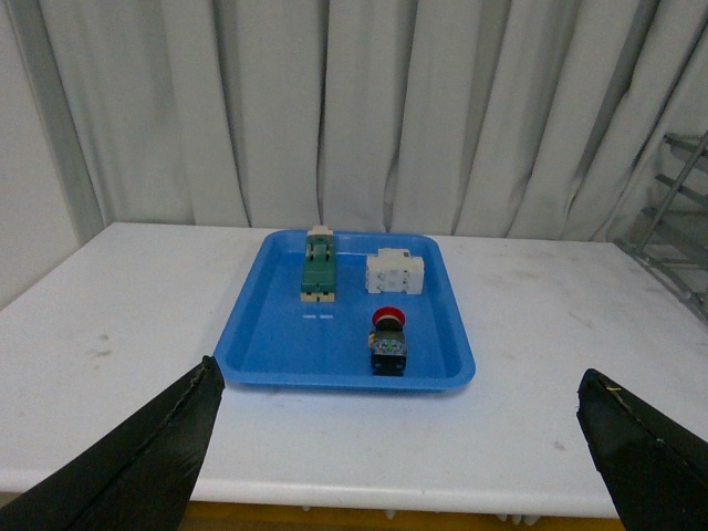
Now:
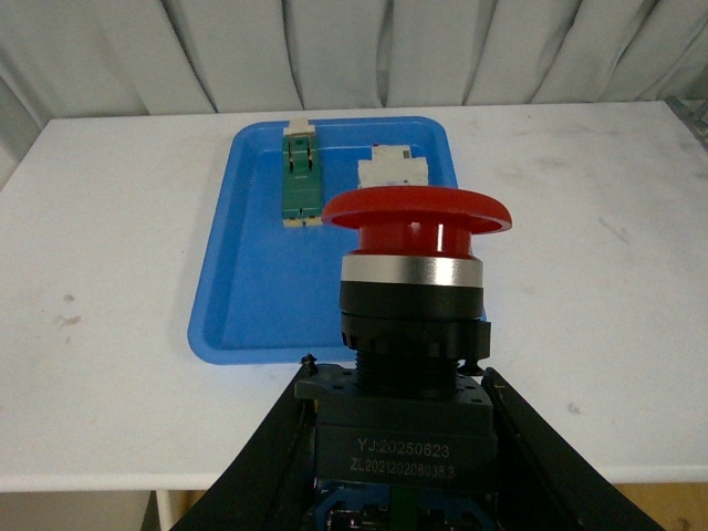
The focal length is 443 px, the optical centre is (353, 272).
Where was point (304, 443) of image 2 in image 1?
on the gripper
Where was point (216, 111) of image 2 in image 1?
[250, 226]
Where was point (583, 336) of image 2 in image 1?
[562, 392]
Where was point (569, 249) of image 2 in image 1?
[544, 331]
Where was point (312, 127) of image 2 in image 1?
[331, 232]
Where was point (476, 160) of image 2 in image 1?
[463, 269]
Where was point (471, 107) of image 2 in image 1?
[459, 237]
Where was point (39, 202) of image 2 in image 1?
[92, 273]
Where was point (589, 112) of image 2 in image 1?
[553, 245]
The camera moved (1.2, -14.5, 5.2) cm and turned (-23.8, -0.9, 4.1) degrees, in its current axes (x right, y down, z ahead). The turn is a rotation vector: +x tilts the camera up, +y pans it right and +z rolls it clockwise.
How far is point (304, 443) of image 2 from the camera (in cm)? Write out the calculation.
Same point in image 1: it moves with the camera, so can't triangulate
Depth by eye ≈ 7.3 cm
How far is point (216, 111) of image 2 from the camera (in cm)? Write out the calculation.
Same point in image 1: (250, 226)
Lens distortion: small
Without the rotation = (250, 226) rotated by (23.8, 0.9, -4.1) degrees = (233, 29)
Shift in y = 29 - 111 = -82 px
Pixels from centre = 29 - 272 = -243 px
Depth = (focal length × move down - pixels from centre × move ahead) / shift = (443 × (-14.5) - (-243) × 5.2) / (-82) = (-6423.5 - (-1263.6)) / (-82) = -5159.9 / (-82) = 62.9 cm
